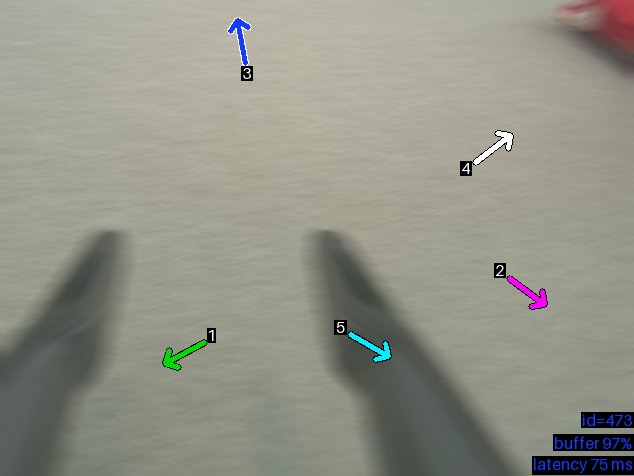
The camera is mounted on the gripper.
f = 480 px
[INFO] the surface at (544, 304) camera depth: 20.3 cm.
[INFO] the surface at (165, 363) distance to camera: 13.7 cm.
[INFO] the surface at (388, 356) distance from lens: 7.8 cm.
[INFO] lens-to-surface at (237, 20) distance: 30.3 cm.
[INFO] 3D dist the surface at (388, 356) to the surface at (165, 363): 8.3 cm.
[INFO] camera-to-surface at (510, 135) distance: 27.7 cm.
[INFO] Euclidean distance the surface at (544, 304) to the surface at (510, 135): 11.1 cm.
